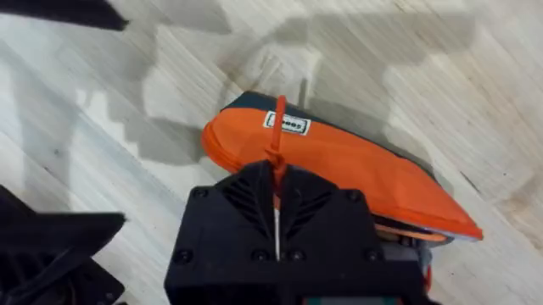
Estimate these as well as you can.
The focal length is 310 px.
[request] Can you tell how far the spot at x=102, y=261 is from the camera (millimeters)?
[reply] Around 383 mm.
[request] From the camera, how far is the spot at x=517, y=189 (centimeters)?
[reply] About 28.9 cm.
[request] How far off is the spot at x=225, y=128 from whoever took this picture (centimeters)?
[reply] 23.4 cm, roughly.
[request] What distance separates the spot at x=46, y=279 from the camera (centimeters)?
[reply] 14.4 cm or so.
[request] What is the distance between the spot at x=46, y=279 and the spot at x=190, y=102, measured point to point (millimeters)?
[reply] The distance is about 198 mm.
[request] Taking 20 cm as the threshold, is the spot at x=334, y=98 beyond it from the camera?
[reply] Yes
